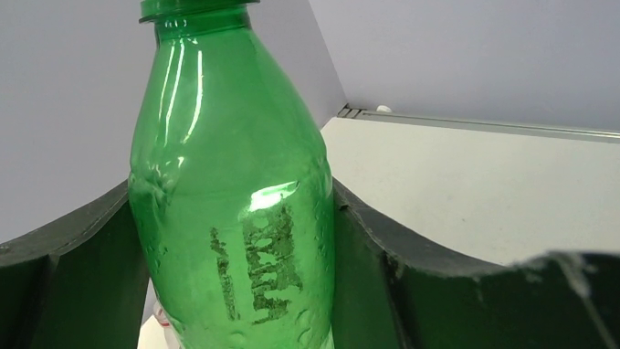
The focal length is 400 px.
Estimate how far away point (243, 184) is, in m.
0.091
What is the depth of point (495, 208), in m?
0.618
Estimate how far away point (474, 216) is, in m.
0.624
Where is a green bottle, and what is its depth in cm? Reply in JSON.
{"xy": [230, 177], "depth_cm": 9.1}
